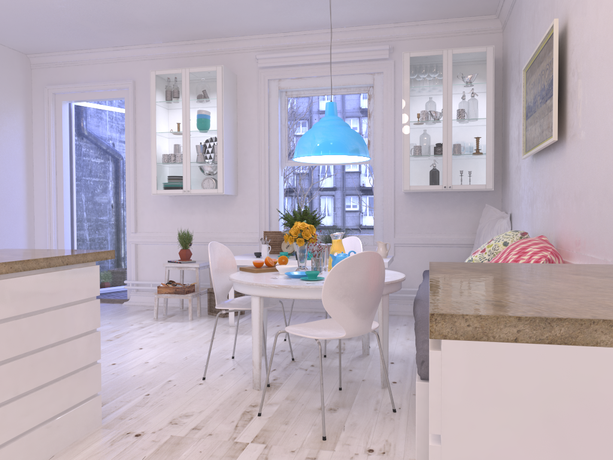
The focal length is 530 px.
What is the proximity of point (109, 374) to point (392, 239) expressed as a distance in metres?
3.07

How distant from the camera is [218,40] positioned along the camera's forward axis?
5.74 m

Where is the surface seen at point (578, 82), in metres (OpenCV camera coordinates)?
(1.31, -0.70, 2.55)

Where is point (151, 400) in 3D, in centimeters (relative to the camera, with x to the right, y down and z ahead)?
(-85, 94, 292)

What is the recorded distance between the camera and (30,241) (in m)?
6.34

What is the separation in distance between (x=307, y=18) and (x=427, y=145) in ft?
5.61

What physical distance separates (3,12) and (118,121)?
216 centimetres

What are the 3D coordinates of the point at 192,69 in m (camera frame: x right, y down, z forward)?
(-1.17, -1.65, 5.47)

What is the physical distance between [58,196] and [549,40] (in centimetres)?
557

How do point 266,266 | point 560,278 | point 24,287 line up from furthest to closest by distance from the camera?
point 266,266 > point 24,287 > point 560,278

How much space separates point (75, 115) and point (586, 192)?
5992 mm

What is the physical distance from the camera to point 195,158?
18.0ft

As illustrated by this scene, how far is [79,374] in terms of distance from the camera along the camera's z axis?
242 cm

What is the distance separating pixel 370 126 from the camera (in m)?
5.60

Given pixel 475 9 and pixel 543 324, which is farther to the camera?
pixel 475 9

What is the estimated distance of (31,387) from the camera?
2.13 metres

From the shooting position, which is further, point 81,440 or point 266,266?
point 266,266

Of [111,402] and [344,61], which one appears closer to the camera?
[111,402]

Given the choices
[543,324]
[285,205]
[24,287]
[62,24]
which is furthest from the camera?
[285,205]

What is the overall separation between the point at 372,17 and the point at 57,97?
3.83m

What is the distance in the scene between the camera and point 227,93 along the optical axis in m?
5.52

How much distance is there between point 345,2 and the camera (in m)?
4.79

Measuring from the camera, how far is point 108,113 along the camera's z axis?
691cm
